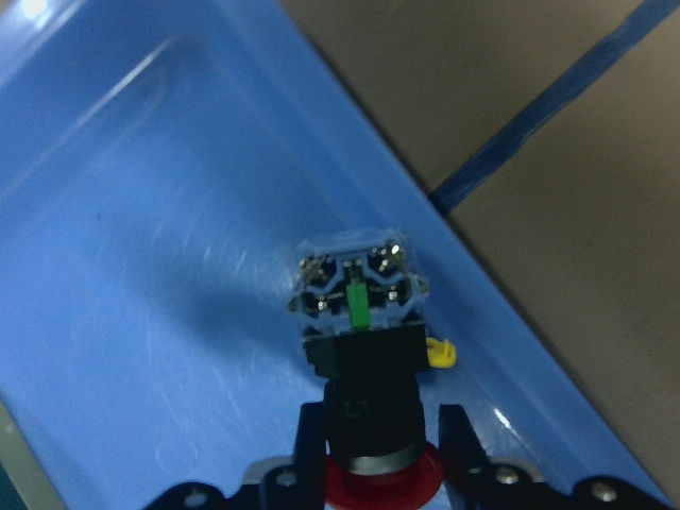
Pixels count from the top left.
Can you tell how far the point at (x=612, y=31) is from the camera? 0.180 m.
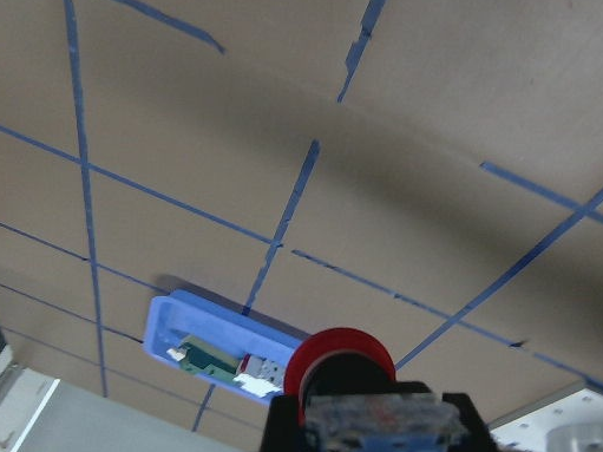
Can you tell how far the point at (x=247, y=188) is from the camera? 0.593 m.
